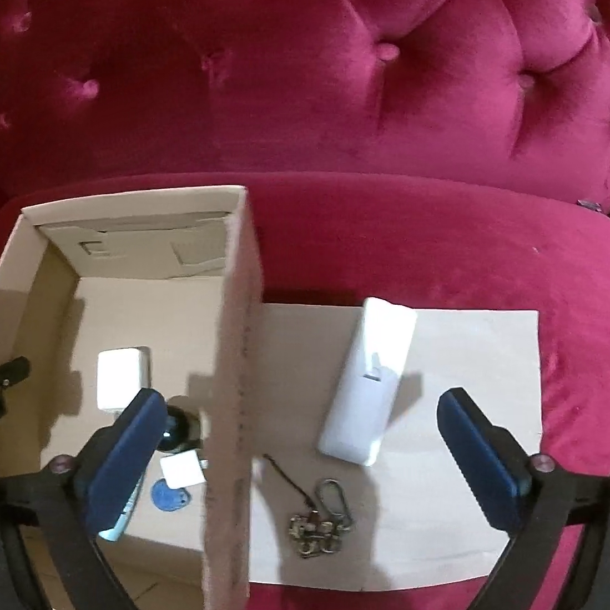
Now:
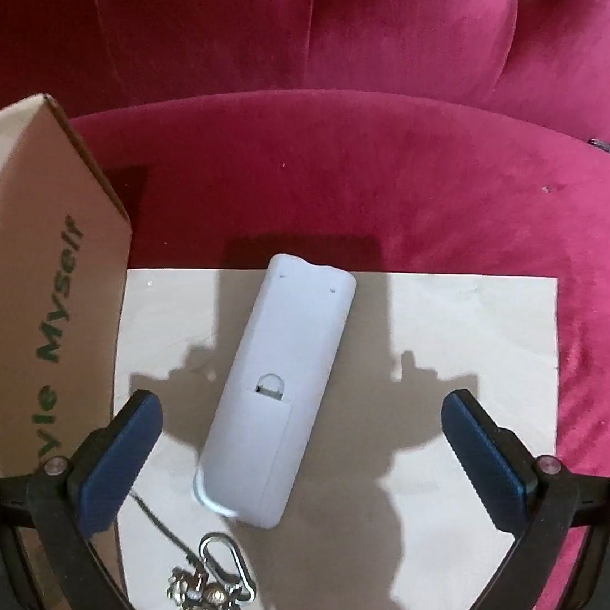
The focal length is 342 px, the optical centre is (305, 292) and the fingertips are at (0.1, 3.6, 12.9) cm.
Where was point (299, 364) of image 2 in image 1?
[388, 362]
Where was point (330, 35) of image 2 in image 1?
[390, 132]
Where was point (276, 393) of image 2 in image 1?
[376, 378]
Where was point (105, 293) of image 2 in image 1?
[256, 319]
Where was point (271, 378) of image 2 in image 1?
[373, 369]
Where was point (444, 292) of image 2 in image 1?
[466, 320]
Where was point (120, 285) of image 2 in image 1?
[260, 315]
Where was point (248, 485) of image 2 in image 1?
[357, 437]
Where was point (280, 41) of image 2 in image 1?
[353, 134]
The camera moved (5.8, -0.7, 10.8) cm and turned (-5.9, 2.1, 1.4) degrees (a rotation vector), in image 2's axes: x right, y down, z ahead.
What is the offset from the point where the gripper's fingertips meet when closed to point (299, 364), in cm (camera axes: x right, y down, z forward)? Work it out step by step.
In image 1: (388, 362)
Lens distortion: small
With the camera's turn undone = (388, 362) rotated by (5.9, -2.1, -1.4) degrees = (375, 324)
Shift in x = 375 - 299 = 76 px
Pixels from centre = 375 - 305 = 70 px
Depth = (focal length · move right - pixels from centre · move ahead) / shift = (342 · 5.8 - 70 · 10.8) / 76 = (1983.6 - 756) / 76 = 1227.6 / 76 = 16.2 cm
Right of the camera = (x - centre x) · depth / focal length = (299 - 305) · 16.2 / 342 = -0.3 cm
Down from the camera = (y - centre y) · depth / focal length = (364 - 292) · 16.2 / 342 = 3.4 cm
Offset = (right, down, depth) - fingertips = (-0.3, 3.4, 16.2) - (0.1, 3.6, 12.9) = (-0.4, -0.2, 3.3) cm
Would closing now pinch that exact spot? no
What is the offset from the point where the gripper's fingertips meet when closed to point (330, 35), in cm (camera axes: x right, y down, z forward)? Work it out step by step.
In image 1: (390, 132)
Lens distortion: too large to triangulate
Depth by eye ≈ 22.1 cm
Right of the camera ≈ 2.1 cm
Down from the camera ≈ -21.2 cm
Offset = (right, down, depth) - fingertips = (2.1, -21.2, 22.1) - (0.1, 3.6, 12.9) = (2.0, -24.8, 9.2) cm
Would closing now pinch that exact spot? no
